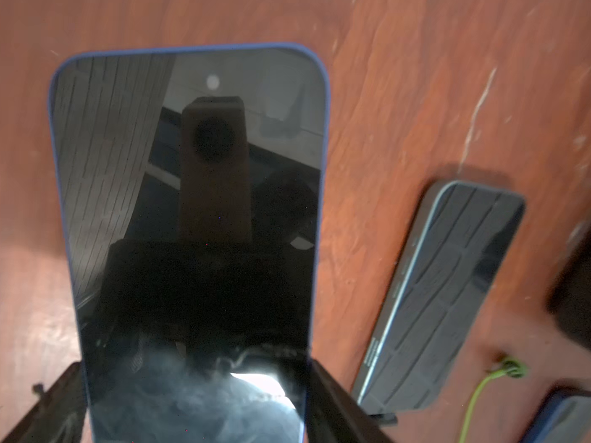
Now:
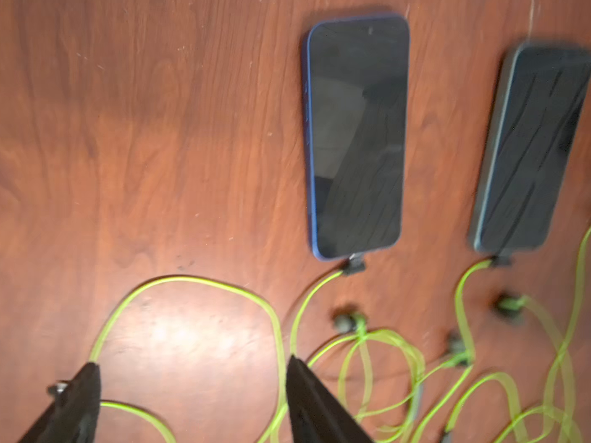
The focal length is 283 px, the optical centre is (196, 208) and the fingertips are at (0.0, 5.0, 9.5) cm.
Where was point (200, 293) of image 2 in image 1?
out of view
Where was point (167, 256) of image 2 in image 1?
out of view
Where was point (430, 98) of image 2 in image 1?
[325, 230]
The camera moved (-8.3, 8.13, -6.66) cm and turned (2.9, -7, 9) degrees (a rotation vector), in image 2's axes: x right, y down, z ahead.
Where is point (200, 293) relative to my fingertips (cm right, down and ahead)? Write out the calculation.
In image 1: out of view, so can't triangulate
Depth by eye: about 20.2 cm
Right of the camera: about 0.3 cm
Down from the camera: about 5.7 cm
From the fingertips = (right, down, depth) - fingertips = (0.3, 5.7, 20.2) - (0.0, 5.0, 9.5) = (0.3, 0.7, 10.7) cm
Would closing now pinch that exact spot? no
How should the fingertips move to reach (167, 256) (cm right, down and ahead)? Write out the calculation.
In image 1: out of view, so can't triangulate
Depth by eye: about 19.3 cm
Right of the camera: about -2.0 cm
Down from the camera: about 3.1 cm
From the fingertips = (right, down, depth) - fingertips = (-2.0, 3.1, 19.3) - (0.0, 5.0, 9.5) = (-2.0, -1.9, 9.8) cm
Would closing now pinch that exact spot? no
